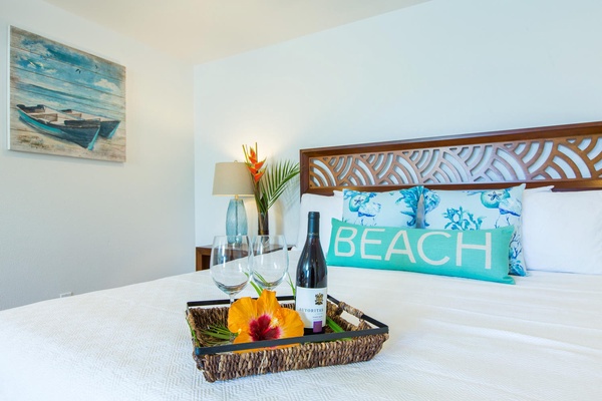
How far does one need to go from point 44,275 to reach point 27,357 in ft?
5.99

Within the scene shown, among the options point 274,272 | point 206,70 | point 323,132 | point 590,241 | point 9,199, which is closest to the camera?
point 274,272

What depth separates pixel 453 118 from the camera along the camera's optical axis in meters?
2.19

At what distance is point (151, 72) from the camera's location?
2863 mm

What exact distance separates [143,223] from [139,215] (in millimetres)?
79

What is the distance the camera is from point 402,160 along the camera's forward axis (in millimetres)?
2291

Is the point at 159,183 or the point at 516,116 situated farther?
the point at 159,183

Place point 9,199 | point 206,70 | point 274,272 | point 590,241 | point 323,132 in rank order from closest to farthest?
point 274,272 → point 590,241 → point 9,199 → point 323,132 → point 206,70

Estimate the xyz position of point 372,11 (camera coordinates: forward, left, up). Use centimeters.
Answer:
(235, -50, 133)

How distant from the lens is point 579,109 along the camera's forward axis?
1870mm

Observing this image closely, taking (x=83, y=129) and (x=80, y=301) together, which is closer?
(x=80, y=301)

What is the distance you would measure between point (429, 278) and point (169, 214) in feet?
7.79

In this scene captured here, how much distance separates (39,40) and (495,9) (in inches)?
112

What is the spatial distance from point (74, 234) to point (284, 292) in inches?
75.2

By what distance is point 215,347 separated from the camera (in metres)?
0.55

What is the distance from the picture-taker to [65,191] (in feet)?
7.43

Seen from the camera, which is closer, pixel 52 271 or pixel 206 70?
pixel 52 271

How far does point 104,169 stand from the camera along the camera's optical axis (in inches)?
98.0

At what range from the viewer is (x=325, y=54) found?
262 cm

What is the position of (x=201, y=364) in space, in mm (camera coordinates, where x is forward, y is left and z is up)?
(549, 164, -269)

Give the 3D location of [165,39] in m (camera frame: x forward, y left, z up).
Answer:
(2.72, 1.11, 1.31)

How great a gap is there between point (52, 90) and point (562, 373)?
2.79m

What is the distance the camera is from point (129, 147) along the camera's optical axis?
2.67 m
